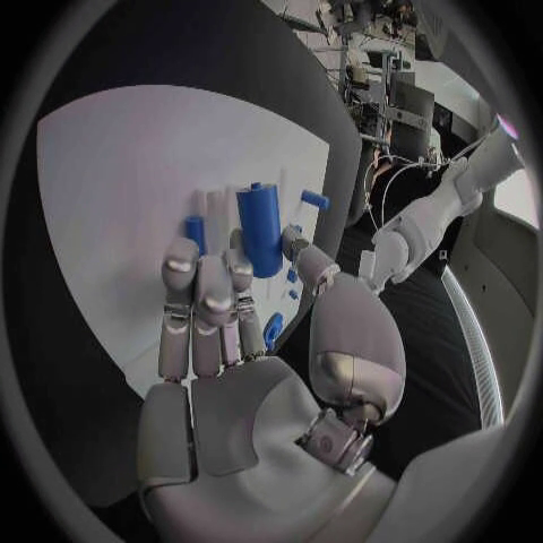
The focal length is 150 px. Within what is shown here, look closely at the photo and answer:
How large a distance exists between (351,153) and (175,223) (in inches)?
20.68

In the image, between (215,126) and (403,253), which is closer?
(215,126)

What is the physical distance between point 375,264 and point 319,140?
0.236 m

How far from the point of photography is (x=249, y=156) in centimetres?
13.5

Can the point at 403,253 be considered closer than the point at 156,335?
No

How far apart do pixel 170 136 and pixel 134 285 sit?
3.74 inches

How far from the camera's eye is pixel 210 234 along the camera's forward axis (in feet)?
0.445

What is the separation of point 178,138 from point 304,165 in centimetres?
18.4

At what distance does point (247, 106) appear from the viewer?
11.0cm

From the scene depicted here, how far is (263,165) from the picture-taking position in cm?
15.1

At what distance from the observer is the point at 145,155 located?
0.232 ft

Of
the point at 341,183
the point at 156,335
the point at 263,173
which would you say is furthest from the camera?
the point at 341,183

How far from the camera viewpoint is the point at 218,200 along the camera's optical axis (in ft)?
0.423

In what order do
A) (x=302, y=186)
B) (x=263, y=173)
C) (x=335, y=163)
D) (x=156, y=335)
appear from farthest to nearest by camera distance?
(x=335, y=163) → (x=302, y=186) → (x=263, y=173) → (x=156, y=335)

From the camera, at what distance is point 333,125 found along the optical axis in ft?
0.803

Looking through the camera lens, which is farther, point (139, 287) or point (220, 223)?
point (220, 223)

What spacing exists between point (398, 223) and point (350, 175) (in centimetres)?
25.2

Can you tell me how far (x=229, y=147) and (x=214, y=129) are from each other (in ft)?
0.063

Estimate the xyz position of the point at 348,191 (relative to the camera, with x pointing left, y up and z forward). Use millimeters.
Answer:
(-311, 241, 503)

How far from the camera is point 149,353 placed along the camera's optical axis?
119mm

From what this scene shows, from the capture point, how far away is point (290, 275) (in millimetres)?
276

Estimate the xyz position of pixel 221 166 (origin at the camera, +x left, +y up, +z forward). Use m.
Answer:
(0.041, 0.073, 0.118)

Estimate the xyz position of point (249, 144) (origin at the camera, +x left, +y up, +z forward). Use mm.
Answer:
(18, 99, 129)
